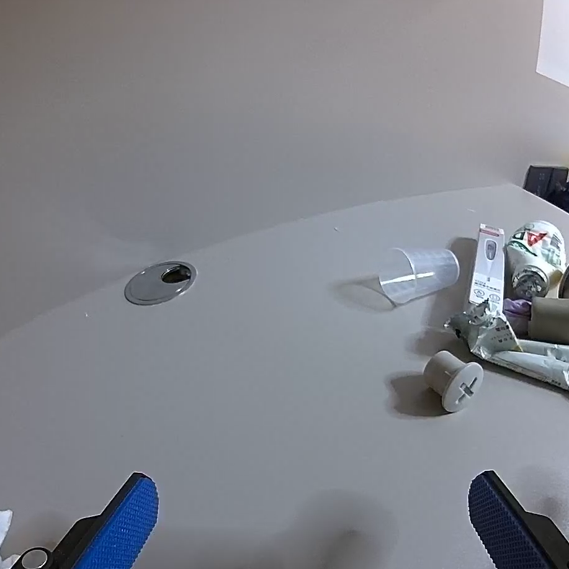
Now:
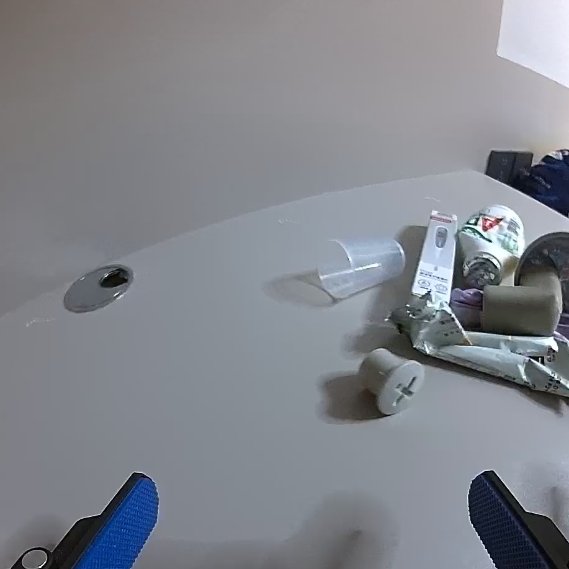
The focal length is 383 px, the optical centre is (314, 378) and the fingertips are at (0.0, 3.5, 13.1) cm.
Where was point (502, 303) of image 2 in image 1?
[548, 314]
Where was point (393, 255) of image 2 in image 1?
[446, 265]
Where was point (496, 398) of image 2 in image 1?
[544, 402]
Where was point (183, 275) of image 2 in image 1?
[246, 275]
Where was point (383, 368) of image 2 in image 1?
[448, 368]
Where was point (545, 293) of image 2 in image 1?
out of view
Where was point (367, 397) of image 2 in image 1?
[431, 395]
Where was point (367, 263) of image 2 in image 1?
[424, 271]
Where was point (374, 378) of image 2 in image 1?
[439, 378]
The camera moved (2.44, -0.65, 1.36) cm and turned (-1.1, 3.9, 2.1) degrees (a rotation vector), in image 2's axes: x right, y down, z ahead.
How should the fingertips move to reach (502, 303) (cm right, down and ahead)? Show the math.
Same point in image 1: (548, 314)
Lens distortion: too large to triangulate
Estimated depth ≈ 23.0 cm
Right of the camera ≈ 12.5 cm
Down from the camera ≈ -5.0 cm
From the fingertips = (right, down, depth) − fingertips = (12.5, -5.0, 23.0) − (0.0, 3.5, 13.1) = (12.5, -8.5, 9.9) cm
Between the fingers? no
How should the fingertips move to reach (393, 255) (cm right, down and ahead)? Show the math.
Same point in image 1: (446, 265)
Lens distortion: too large to triangulate
Estimated depth ≈ 27.7 cm
Right of the camera ≈ 6.0 cm
Down from the camera ≈ -9.3 cm
From the fingertips = (right, down, depth) − fingertips = (6.0, -9.3, 27.7) − (0.0, 3.5, 13.1) = (6.0, -12.8, 14.6) cm
Between the fingers? no
